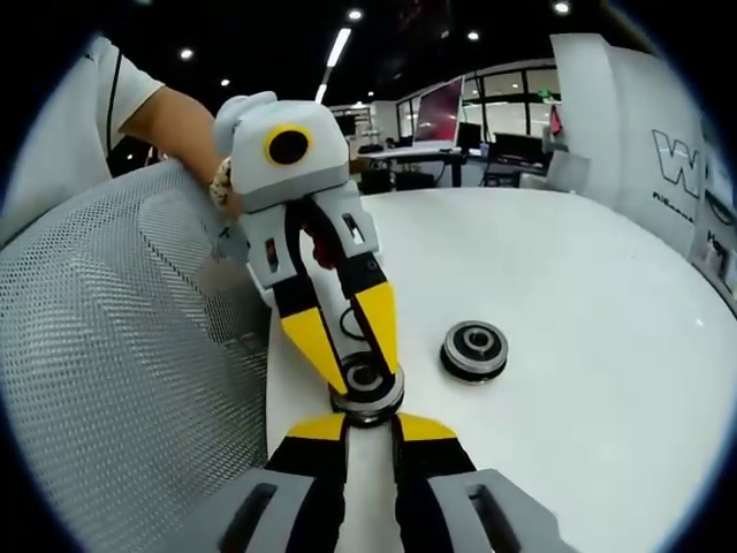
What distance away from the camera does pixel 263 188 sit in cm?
12.2

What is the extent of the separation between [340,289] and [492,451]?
0.602ft

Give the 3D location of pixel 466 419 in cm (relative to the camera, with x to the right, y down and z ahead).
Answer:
(5.3, 7.1, 11.4)

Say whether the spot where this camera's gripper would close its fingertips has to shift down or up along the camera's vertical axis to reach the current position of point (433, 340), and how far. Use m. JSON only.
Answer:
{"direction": "up", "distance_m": 0.028}

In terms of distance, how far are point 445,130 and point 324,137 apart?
2.065 feet

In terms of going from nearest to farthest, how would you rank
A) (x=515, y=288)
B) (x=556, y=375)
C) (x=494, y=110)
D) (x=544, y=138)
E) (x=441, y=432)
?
1. (x=441, y=432)
2. (x=556, y=375)
3. (x=515, y=288)
4. (x=544, y=138)
5. (x=494, y=110)

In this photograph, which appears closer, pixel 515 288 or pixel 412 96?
pixel 515 288

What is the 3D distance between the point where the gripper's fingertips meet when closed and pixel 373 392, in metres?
0.013

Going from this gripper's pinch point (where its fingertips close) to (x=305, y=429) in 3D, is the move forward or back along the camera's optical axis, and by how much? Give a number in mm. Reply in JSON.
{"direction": "back", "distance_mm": 38}

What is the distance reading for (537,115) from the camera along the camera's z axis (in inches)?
72.19

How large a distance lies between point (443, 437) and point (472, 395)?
58mm

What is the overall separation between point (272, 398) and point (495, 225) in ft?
1.230

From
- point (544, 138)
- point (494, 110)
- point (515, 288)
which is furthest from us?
point (494, 110)

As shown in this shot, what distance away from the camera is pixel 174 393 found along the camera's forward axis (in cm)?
9.5

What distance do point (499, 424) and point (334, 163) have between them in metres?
0.177

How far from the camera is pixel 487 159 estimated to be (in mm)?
1603

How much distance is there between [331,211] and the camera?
14.6 centimetres

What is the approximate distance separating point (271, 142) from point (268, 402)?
154mm

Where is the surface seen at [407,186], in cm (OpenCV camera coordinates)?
(36.5, -109.2, 232.0)

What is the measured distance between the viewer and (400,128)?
142.56 inches

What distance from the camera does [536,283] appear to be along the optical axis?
207 mm

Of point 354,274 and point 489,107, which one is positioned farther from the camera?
point 489,107

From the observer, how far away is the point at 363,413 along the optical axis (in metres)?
0.112

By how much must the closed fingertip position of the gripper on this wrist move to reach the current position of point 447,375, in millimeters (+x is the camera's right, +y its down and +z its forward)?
(43, -10, 16)

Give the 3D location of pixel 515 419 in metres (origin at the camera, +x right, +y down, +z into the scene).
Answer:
(0.081, 0.072, 0.107)

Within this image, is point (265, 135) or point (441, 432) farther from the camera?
point (265, 135)

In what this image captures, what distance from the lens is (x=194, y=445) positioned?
0.084m
